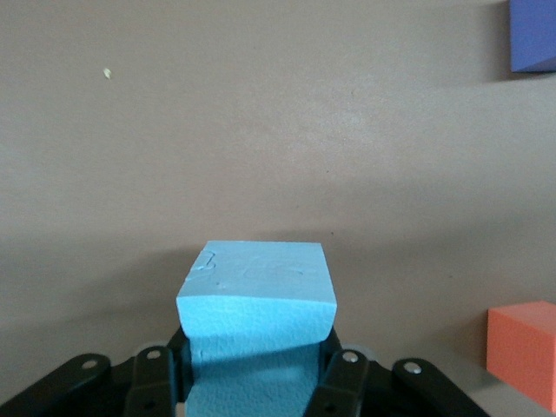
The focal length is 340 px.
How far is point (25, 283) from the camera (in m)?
0.211
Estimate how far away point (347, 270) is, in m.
0.267
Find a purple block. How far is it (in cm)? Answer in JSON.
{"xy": [532, 16], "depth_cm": 27.6}
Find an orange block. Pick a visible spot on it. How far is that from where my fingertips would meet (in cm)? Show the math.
Where the fingertips would meet: at (259, 339), depth ≈ 16.4 cm
Orange block: at (522, 329), depth ≈ 27.2 cm
Forward = object depth - fingertip depth = 27.2 - 16.4 = 10.8 cm
Right of the fingertips ≈ 20.8 cm
Down from the fingertips ≈ 3.4 cm
Distance = √(forward² + right² + down²) = √(10.8² + 20.8² + 3.4²) = 23.7 cm
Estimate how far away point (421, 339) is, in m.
0.289
